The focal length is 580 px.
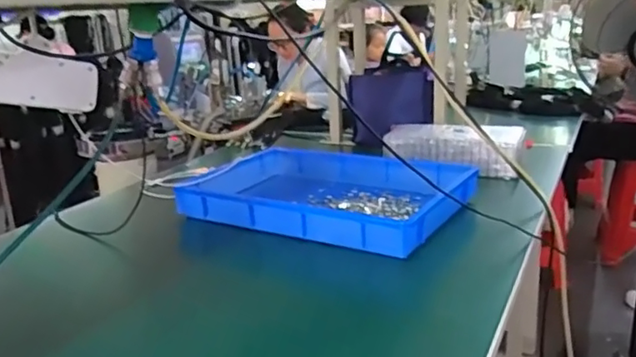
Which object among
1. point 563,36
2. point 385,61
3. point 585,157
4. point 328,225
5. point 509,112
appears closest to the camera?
point 328,225

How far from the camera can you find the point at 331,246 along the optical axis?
1.041 meters

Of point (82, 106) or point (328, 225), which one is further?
point (328, 225)

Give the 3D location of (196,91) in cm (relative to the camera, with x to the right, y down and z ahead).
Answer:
(-45.4, -32.3, 214.9)

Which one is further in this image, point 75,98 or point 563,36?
point 563,36

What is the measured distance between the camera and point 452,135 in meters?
1.379

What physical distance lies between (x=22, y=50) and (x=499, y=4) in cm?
211.7

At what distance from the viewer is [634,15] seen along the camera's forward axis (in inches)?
53.41

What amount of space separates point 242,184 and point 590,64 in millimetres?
1621

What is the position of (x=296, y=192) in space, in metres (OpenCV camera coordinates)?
(-0.051, 0.034, 1.359)

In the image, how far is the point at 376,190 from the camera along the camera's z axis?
1.271m

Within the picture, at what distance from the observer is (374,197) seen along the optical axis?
48.22 inches

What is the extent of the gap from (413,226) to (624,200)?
1.612 m

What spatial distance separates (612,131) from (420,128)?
1.267 metres

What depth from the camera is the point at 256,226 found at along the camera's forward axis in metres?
1.083

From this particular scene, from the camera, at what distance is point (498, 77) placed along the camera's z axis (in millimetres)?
2446

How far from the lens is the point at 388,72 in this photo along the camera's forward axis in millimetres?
1640

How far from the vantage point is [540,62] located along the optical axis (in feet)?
7.695

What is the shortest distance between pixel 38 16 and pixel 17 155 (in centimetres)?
156.7

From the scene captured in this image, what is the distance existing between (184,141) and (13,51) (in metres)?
1.224

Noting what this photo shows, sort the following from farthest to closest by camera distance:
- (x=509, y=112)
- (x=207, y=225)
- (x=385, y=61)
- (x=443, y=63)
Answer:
(x=509, y=112)
(x=385, y=61)
(x=443, y=63)
(x=207, y=225)

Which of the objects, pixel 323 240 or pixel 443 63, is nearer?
pixel 323 240

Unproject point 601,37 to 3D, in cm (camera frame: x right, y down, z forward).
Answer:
(68.4, -34.0, 139.4)
